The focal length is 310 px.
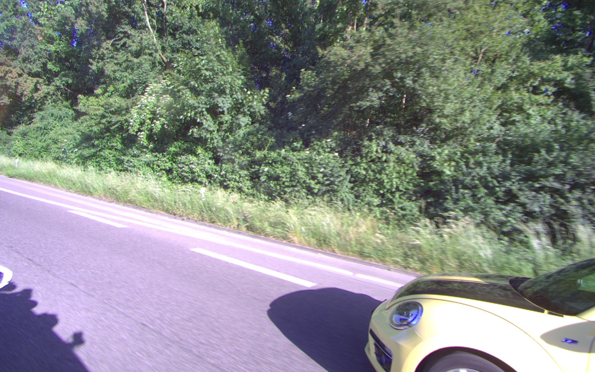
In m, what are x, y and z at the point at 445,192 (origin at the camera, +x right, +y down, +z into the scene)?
(4.76, -0.04, 9.94)

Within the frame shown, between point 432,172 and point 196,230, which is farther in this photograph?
point 432,172

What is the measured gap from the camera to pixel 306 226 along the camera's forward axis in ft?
30.0

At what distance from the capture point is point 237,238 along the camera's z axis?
8.89 meters

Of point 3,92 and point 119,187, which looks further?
point 3,92

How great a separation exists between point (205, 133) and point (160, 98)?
12.2 ft

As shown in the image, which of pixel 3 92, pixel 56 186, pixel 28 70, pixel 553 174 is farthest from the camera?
pixel 28 70

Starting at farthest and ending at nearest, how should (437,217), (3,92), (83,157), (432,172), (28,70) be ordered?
(28,70) → (3,92) → (83,157) → (432,172) → (437,217)

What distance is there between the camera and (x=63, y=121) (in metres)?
26.7

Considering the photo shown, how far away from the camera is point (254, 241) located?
352 inches

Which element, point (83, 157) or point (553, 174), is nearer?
point (553, 174)

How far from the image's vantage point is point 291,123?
1407 centimetres

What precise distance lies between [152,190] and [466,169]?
39.4 ft

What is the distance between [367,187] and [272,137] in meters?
4.69

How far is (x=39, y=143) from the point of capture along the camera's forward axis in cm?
2626

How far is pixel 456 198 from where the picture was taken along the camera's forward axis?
9.58 m

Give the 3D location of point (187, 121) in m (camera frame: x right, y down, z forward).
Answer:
(-6.03, -3.75, 16.47)

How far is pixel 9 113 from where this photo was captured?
30.5 m

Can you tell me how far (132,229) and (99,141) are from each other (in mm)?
15590

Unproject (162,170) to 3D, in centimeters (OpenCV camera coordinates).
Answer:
(-785, -135, 1765)

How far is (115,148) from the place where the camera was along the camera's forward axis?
2075 centimetres

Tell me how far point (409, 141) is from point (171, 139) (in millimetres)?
12299

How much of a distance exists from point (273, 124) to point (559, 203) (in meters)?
12.9
